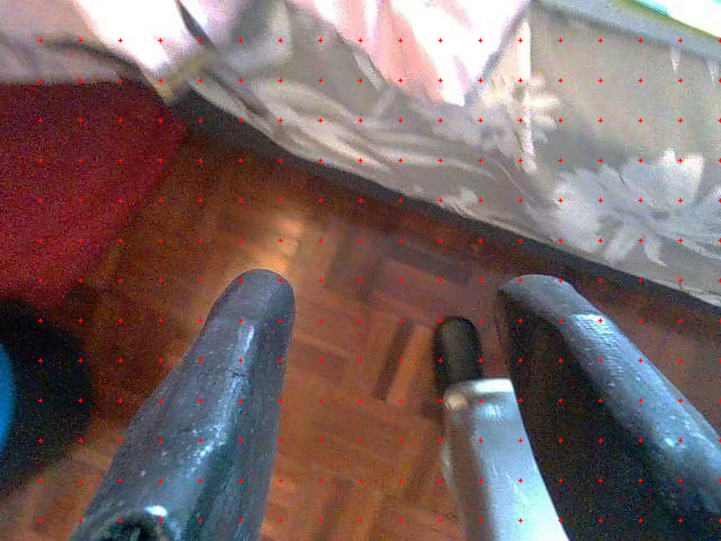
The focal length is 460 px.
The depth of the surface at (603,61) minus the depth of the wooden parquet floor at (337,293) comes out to -42.8 cm.
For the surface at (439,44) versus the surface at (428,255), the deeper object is the surface at (428,255).
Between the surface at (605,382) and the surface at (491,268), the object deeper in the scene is the surface at (491,268).
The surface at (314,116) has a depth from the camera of 41.1 cm.
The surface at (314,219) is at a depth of 69.1 cm.
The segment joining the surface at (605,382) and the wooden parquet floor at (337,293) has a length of 63.2 cm.
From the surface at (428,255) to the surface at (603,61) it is 44.3 cm.
